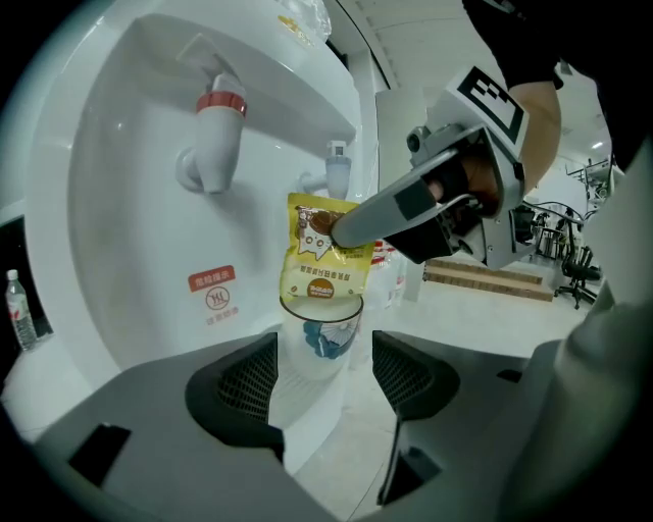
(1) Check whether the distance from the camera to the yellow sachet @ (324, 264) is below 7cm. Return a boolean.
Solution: false
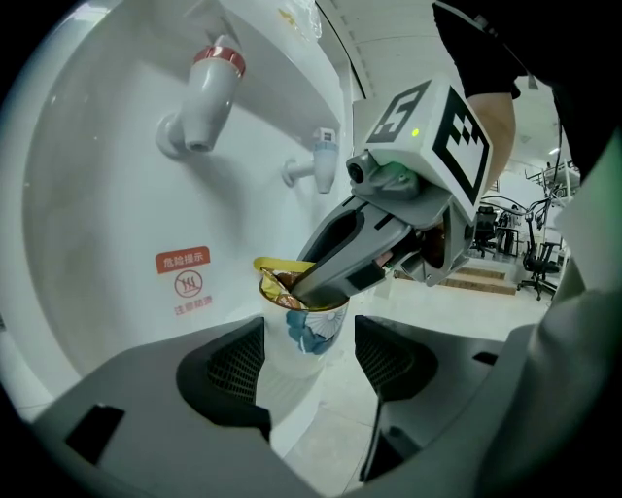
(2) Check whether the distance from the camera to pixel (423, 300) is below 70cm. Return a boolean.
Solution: false
